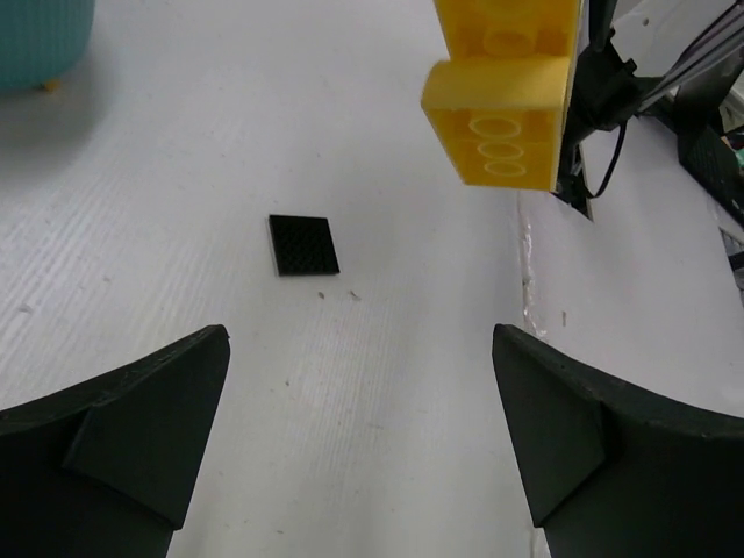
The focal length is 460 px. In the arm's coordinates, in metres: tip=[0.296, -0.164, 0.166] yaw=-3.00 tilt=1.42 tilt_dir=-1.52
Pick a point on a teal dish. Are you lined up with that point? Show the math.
Teal dish: pixel (44, 34)
Going straight down, the gripper lands at: (240, 423)
Error right in the image: about -0.143 m
Error up in the image: about 0.173 m
Image right, in the arm's axes = (cos(yaw), sin(yaw)) = (cos(-3.00), sin(-3.00)) = (-0.990, -0.141)
Image up, in the arm's axes = (-sin(yaw), cos(yaw)) = (0.141, -0.990)
Move = error right * image right + error up * image up = -0.143 * (-0.990, -0.141) + 0.173 * (0.141, -0.990) = (0.166, -0.151) m
Goal = tip + move = (0.296, -0.164) + (0.166, -0.151) = (0.462, -0.315) m
Distance to move = sqrt(0.166^2 + (-0.151)^2) = 0.224 m
Lined up (within 0.02 m)? 0.224 >= 0.02, so no
